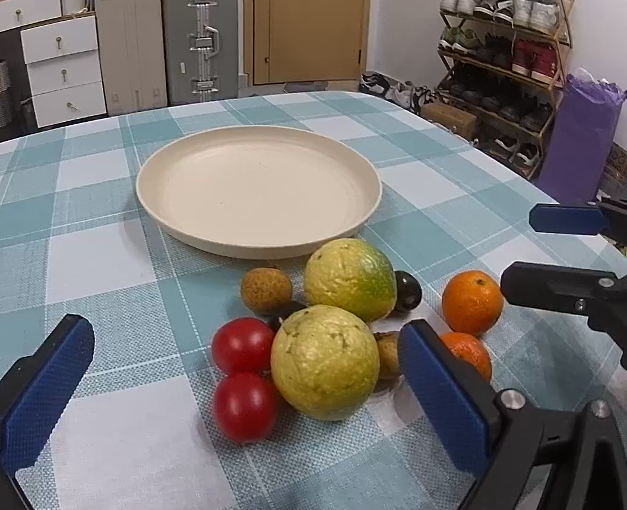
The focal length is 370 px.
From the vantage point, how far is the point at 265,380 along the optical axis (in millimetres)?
181

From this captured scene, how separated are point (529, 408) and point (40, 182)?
48.4 centimetres

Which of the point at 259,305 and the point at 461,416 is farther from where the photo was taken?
the point at 259,305

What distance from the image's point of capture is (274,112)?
56.7cm

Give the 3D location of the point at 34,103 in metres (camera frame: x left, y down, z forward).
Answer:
(1.545, -0.835, 1.476)

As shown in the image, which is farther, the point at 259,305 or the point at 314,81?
the point at 314,81

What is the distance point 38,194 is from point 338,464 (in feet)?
1.327

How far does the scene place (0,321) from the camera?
0.193m

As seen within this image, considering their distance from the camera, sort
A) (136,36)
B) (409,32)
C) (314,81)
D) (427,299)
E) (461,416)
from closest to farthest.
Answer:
(461,416) < (427,299) < (136,36) < (409,32) < (314,81)

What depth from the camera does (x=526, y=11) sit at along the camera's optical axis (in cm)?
128.8

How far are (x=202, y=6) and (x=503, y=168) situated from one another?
1.933 m

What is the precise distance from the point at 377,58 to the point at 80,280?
3.670m

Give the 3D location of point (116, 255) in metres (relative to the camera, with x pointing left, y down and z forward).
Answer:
(0.164, 0.003, 0.275)

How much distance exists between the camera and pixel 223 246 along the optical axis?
0.851 feet

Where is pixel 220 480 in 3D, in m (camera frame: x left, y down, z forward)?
(0.040, 0.116, 0.155)

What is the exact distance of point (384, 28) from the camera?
2.961m

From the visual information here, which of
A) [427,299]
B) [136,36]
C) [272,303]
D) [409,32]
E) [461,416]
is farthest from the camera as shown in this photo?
[409,32]

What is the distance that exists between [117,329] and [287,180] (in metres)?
0.228

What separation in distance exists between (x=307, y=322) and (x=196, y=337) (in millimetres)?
91

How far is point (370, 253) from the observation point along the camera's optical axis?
0.223 m

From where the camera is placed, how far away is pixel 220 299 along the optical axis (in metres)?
0.256

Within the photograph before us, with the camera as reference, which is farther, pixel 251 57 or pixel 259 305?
pixel 251 57

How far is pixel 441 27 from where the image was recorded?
2.338 m
